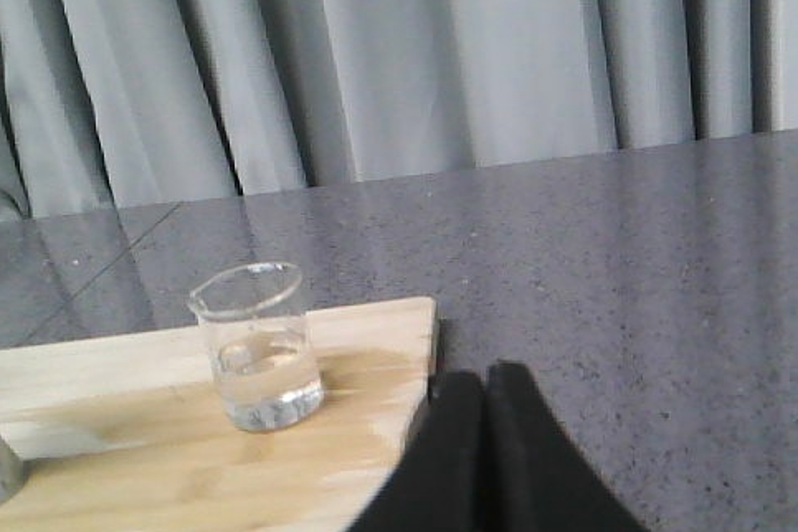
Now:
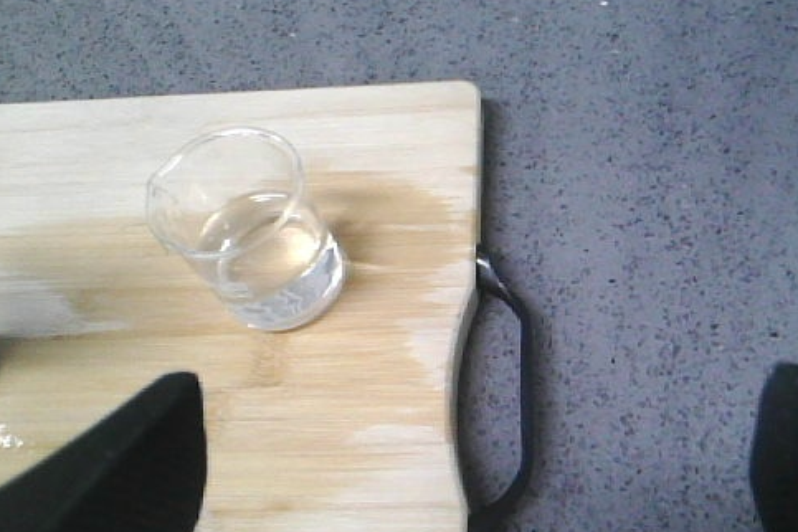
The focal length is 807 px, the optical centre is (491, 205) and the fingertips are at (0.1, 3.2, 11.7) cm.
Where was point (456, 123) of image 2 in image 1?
[417, 315]
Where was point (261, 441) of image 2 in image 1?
[245, 491]
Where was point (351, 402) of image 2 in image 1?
[321, 462]
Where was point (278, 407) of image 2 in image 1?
[261, 471]
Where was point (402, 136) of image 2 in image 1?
[378, 325]
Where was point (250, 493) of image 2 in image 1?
[232, 521]
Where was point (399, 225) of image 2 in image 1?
[370, 368]
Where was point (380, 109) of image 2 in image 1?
[361, 315]
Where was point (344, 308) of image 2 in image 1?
[321, 414]
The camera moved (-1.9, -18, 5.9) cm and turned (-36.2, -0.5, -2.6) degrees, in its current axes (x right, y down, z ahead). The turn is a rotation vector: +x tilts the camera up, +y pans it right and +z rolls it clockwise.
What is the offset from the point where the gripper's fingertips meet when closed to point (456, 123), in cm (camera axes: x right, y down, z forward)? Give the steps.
Match in image 1: (417, 315)
Lens distortion: small
Without the rotation = (417, 315) rotated by (36.2, 0.5, 2.6) degrees = (423, -236)
Shift in y = -236 − 123 = -359 px
Pixels from centre = -236 − 205 = -441 px
Depth = (focal length × move down − pixels from centre × move ahead) ÷ shift = (807 × (-18) − (-441) × 5.9) ÷ (-359) = (-14526 − (-2601.9)) ÷ (-359) = -11924.1 ÷ (-359) = 33.2 cm
Right of the camera = (x − centre x) × depth ÷ focal length = (456 − 491) × 33.2 ÷ 807 = -1.4 cm
Down from the camera = (y − centre y) × depth ÷ focal length = (123 − 205) × 33.2 ÷ 807 = -3.4 cm
From the fingertips = (right, down, depth) − fingertips = (-1.4, -3.4, 33.2) − (0.1, 3.2, 11.7) = (-1.5, -6.6, 21.5) cm
Would the fingertips close on that exact spot? no
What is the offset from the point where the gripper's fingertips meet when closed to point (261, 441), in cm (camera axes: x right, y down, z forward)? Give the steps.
Match in image 1: (245, 491)
Lens distortion: small
Without the rotation = (245, 491) rotated by (36.2, 0.5, 2.6) degrees = (255, -48)
Shift in y = -48 − 441 = -489 px
Pixels from centre = -48 − 205 = -253 px
Depth = (focal length × move down − pixels from centre × move ahead) ÷ shift = (807 × (-18) − (-253) × 5.9) ÷ (-489) = (-14526 − (-1492.7)) ÷ (-489) = -13033.3 ÷ (-489) = 26.7 cm
Right of the camera = (x − centre x) × depth ÷ focal length = (261 − 491) × 26.7 ÷ 807 = -7.6 cm
Down from the camera = (y − centre y) × depth ÷ focal length = (441 − 205) × 26.7 ÷ 807 = 7.8 cm
From the fingertips = (right, down, depth) − fingertips = (-7.6, 7.8, 26.7) − (0.1, 3.2, 11.7) = (-7.7, 4.6, 15.0) cm
Would the fingertips close on that exact spot? no
